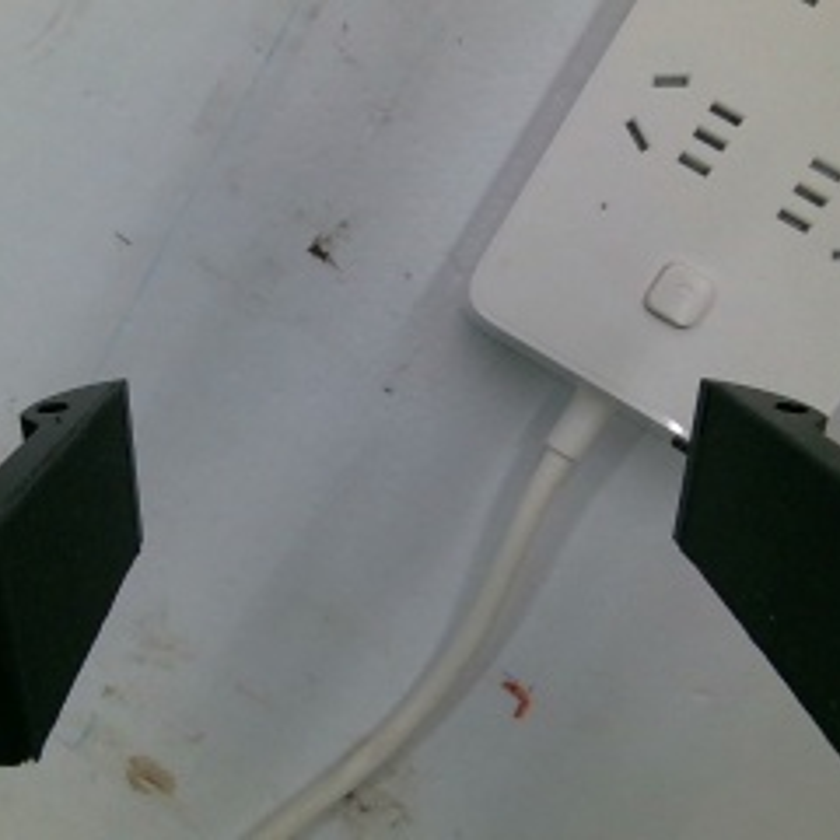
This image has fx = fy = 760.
<question>Cutting away the image from the top down, is the square power button at <680, 295> gone before the power strip?</question>
<answer>No</answer>
<question>Is the claim 'the power strip is not on the right side of the photo' correct?</question>
<answer>No</answer>
<question>Suppose you stand behind the camera facing the same way. Which shoulder, left or right, is the power strip farther from?</question>
<answer>Left</answer>
